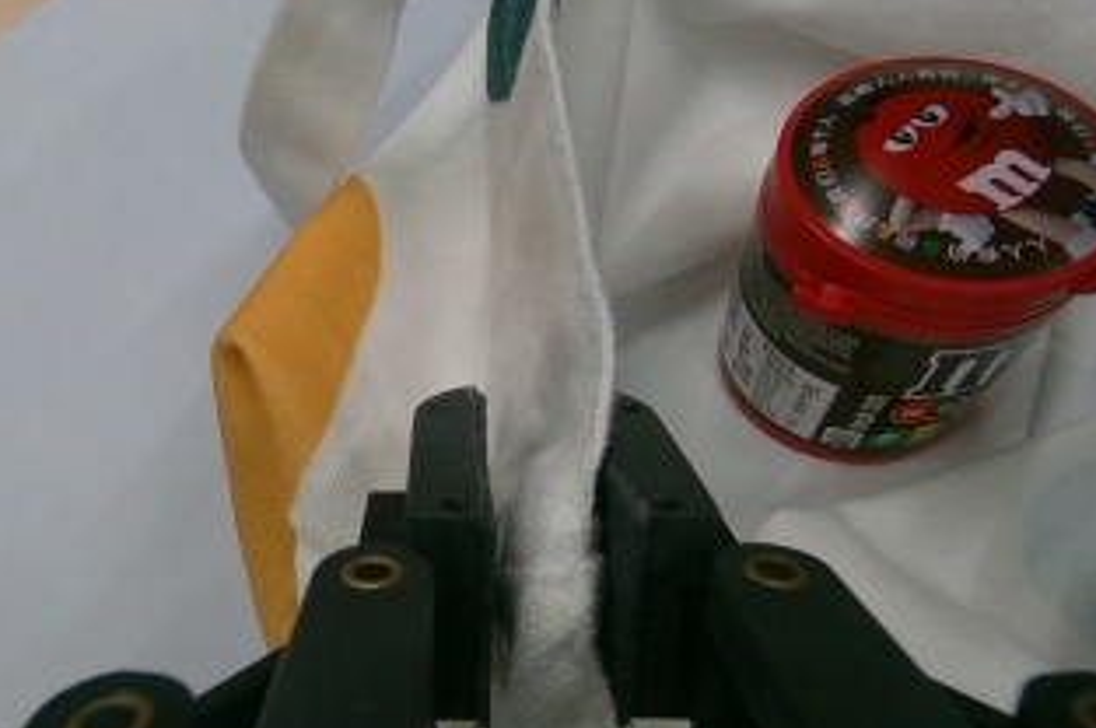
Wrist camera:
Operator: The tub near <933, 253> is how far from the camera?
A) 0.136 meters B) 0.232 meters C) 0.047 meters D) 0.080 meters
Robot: A)
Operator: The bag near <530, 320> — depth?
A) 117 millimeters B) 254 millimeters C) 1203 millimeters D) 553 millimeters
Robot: A)
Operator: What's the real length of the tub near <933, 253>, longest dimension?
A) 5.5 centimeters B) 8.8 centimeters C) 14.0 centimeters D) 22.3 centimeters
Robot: B)
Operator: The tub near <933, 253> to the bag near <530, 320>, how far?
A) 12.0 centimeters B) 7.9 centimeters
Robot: B)
